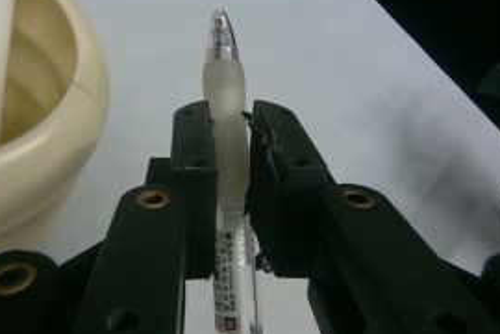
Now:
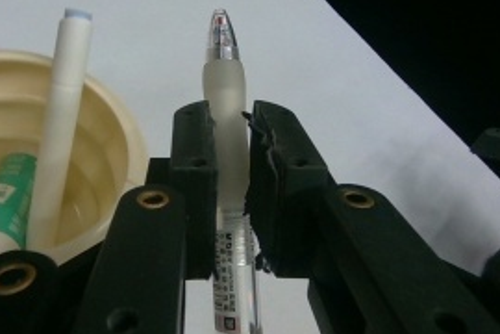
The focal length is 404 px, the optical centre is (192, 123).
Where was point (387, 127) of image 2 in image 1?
[384, 72]
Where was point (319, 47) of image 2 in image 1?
out of view
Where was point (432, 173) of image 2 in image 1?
[430, 121]
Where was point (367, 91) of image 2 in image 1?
[363, 35]
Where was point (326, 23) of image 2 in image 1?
out of view
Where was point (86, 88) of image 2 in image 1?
out of view
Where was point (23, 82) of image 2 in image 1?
out of view
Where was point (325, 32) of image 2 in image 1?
out of view
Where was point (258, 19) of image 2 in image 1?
out of view
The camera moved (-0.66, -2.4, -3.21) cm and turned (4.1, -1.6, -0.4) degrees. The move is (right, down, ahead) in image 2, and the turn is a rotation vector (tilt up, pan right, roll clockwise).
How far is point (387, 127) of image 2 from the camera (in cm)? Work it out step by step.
Same point in image 1: (384, 72)
Lens distortion: small
With the camera's turn undone = (384, 72) rotated by (-4.1, 1.6, 0.4) degrees = (397, 102)
Shift in y = 102 - 127 = -25 px
Pixels from centre = 102 - 123 = -21 px
Depth = (focal length × move down - pixels from centre × move ahead) / shift = (404 × (-2.4) - (-21) × (-3.21)) / (-25) = (-969.6 - 67.41) / (-25) = -1037.01 / (-25) = 41.5 cm
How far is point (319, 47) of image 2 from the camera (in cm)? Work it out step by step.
Same point in image 1: out of view, so can't triangulate
Depth by eye ≈ 45.2 cm
